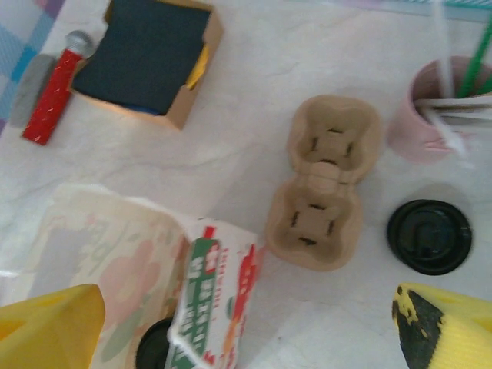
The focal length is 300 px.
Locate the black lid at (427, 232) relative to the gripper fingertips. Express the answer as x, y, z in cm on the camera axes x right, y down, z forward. (23.1, 2.4, 28.3)
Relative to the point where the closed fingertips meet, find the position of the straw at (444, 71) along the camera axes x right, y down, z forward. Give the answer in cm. (22.4, -16.2, 24.0)
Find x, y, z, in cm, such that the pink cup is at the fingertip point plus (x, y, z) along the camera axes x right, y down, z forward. (20.5, -9.1, 26.8)
